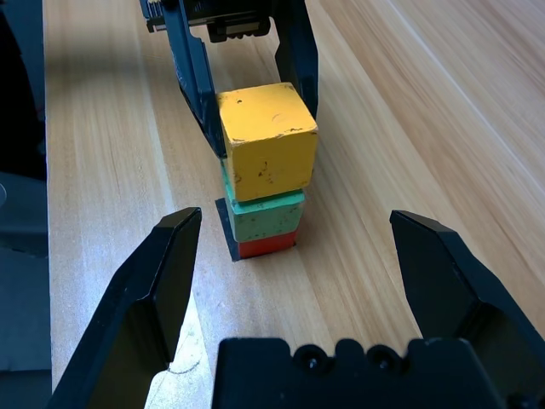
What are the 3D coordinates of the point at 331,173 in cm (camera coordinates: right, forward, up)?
(5.2, 27.8, 2.6)

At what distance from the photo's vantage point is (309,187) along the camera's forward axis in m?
0.271

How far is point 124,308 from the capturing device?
3.00 inches

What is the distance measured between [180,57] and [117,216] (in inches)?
5.34

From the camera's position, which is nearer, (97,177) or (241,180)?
(241,180)

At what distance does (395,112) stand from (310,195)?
12.7cm

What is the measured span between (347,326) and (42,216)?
391mm

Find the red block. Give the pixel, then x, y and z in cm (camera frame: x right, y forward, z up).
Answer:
(268, 244), at (0.0, 22.7, -2.7)

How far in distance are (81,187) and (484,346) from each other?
267 mm

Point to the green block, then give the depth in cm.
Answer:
(265, 215), 19.0 cm

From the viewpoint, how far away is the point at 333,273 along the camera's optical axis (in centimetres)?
23.6

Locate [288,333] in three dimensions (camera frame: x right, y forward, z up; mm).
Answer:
(13, 215, -83)

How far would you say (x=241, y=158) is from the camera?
0.158 metres

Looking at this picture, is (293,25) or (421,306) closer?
(421,306)

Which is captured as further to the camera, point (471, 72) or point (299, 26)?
point (471, 72)

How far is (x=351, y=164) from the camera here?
0.929 ft

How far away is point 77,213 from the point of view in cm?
24.5

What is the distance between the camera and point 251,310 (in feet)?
0.725

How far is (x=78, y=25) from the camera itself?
1.141 feet
